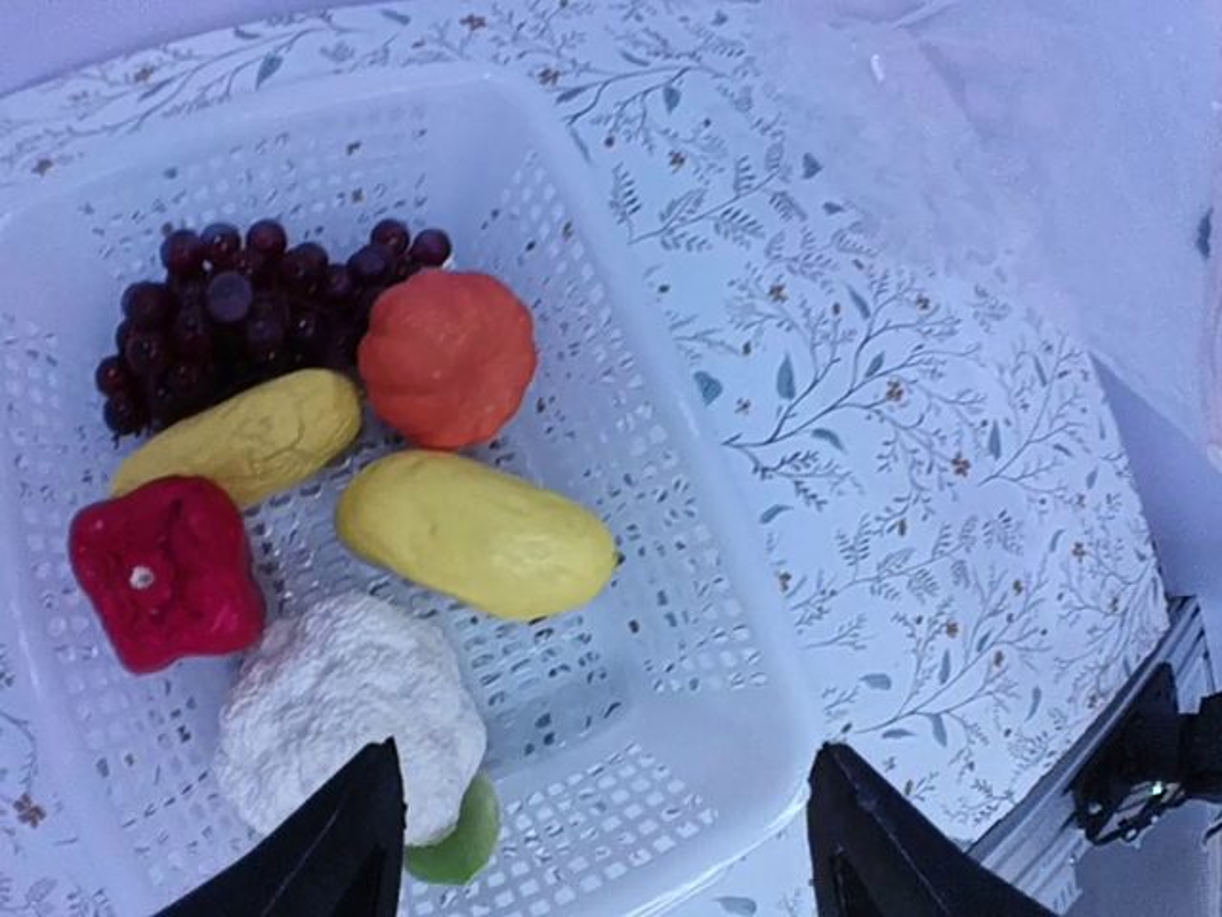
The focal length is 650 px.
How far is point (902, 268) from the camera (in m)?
0.448
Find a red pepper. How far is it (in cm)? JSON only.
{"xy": [167, 570], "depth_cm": 18.6}
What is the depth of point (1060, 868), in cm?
36.1
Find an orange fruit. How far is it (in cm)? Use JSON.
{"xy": [447, 356], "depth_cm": 25.0}
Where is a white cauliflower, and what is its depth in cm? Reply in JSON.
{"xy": [340, 707], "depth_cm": 20.1}
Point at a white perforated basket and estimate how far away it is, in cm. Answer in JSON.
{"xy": [764, 726], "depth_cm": 23.2}
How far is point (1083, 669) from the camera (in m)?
0.413
